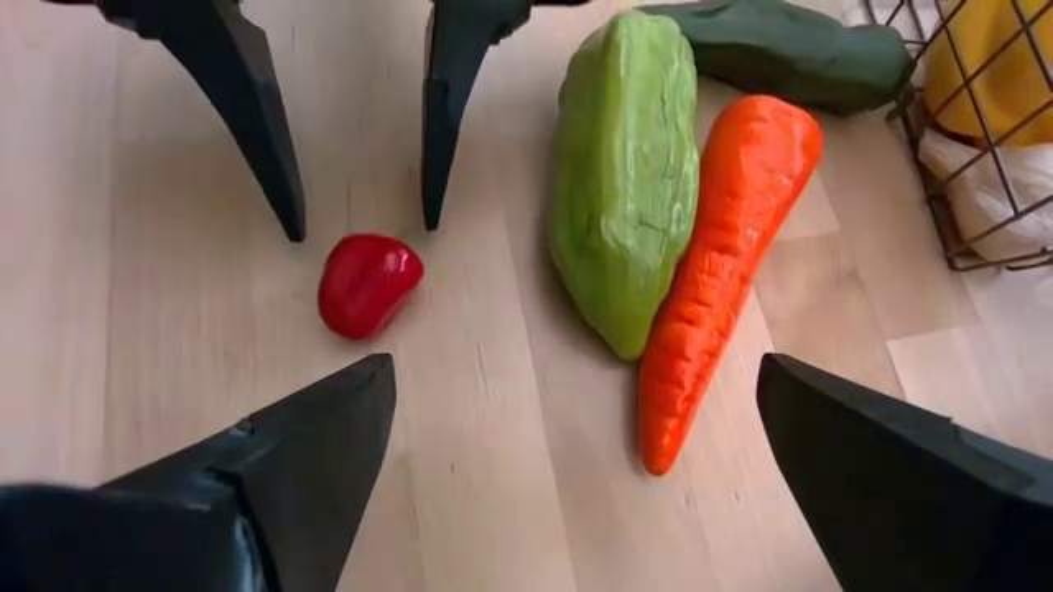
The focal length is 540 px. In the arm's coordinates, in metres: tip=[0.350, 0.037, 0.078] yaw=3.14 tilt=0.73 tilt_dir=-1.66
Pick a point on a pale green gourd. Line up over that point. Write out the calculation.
Pale green gourd: at (622, 173)
Spot straight below the gripper: (537, 435)
Gap right in the image ≈ 0.023 m
Gap up in the image ≈ 0.076 m
Image right, in the arm's axes = (cos(yaw), sin(yaw)) = (cos(3.14), sin(3.14)) = (-1.000, 0.002)
Image up, in the arm's axes = (-sin(yaw), cos(yaw)) = (-0.002, -1.000)
Move = gap right × image right + gap up × image up = 0.023 × (-1.000, 0.002) + 0.076 × (-0.002, -1.000) = (-0.023, -0.076) m
Goal = tip + move = (0.350, 0.037) + (-0.023, -0.076) = (0.327, -0.039) m
Length of the move = √((-0.023)² + (-0.076)²) = 0.079 m
Lined up already (within 0.02 m)? 0.079 ≥ 0.02, so no
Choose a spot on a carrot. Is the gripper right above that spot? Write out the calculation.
Carrot: at (726, 234)
Spot straight below the gripper: (537, 435)
Gap right in the image ≈ 0.062 m
Gap up in the image ≈ 0.064 m
Image right, in the arm's axes = (cos(yaw), sin(yaw)) = (cos(3.14), sin(3.14)) = (-1.000, 0.002)
Image up, in the arm's axes = (-sin(yaw), cos(yaw)) = (-0.002, -1.000)
Move = gap right × image right + gap up × image up = 0.062 × (-1.000, 0.002) + 0.064 × (-0.002, -1.000) = (-0.062, -0.064) m
Goal = tip + move = (0.350, 0.037) + (-0.062, -0.064) = (0.288, -0.027) m
Length of the move = √((-0.062)² + (-0.064)²) = 0.089 m
Lined up (within 0.02 m)? 0.089 ≥ 0.02, so no
